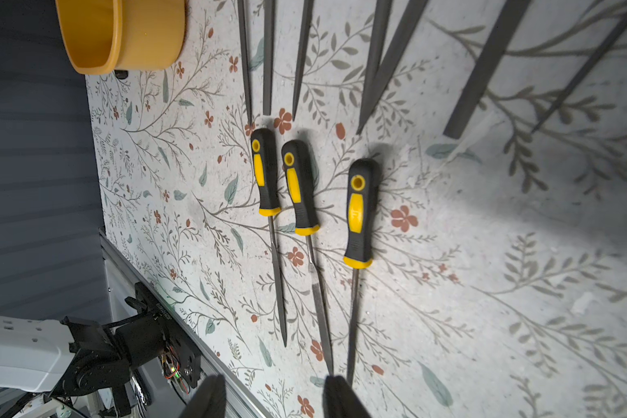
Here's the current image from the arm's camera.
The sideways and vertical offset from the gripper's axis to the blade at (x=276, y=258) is 2 mm to the left and 34 mm down.
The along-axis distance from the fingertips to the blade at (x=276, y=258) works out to 135 mm.
